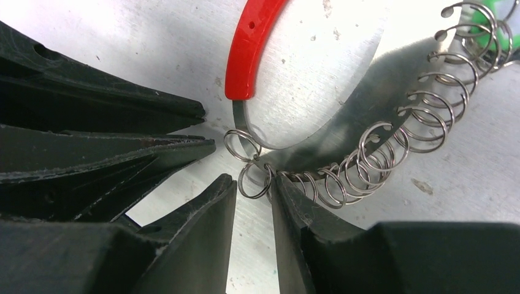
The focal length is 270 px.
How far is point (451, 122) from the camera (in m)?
0.112
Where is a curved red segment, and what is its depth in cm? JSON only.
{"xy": [249, 30], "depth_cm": 13.4}
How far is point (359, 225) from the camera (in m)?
0.143
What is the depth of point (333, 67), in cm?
12.6
